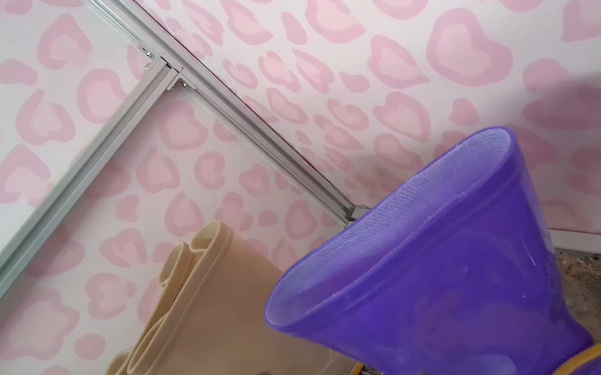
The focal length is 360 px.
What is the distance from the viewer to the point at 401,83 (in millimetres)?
361

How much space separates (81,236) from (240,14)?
1.161 feet

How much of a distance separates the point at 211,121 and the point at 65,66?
0.647 feet

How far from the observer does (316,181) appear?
687 mm

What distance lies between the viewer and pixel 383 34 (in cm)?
32.5

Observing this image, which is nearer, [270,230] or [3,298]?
[3,298]

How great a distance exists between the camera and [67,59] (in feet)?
1.69

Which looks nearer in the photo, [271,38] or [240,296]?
[240,296]

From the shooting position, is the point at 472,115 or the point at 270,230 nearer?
the point at 472,115

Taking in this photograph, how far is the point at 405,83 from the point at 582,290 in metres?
0.27

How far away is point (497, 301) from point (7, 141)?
1.862 ft

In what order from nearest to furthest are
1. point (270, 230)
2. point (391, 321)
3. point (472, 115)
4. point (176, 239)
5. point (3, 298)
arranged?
point (391, 321) → point (472, 115) → point (3, 298) → point (176, 239) → point (270, 230)

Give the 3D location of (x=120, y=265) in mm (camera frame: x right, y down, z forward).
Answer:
(-256, 105, 559)

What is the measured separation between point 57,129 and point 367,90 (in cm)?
40.9

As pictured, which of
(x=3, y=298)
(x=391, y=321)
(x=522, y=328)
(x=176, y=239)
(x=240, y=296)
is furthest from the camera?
(x=176, y=239)

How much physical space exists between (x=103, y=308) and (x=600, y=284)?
0.62 metres

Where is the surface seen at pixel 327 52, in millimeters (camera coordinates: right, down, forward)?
(31, -136, 390)

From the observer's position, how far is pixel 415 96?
0.37 m

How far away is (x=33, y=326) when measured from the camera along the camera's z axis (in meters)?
0.51

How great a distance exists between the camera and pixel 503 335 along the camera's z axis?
234 mm

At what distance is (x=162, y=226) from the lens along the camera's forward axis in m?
0.59

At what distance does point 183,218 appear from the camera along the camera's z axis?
600 mm

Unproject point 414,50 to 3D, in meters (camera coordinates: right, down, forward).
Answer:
(0.105, -0.116, 0.319)
